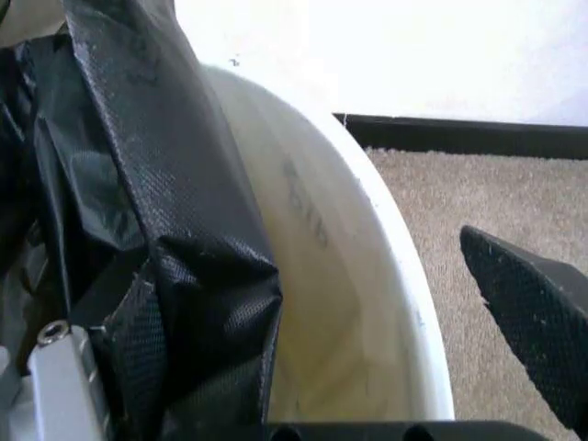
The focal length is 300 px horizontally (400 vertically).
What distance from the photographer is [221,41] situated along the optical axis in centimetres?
38.6

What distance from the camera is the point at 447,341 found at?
0.389m

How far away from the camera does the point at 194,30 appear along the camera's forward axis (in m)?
0.378

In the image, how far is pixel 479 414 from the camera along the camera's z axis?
35.4 cm
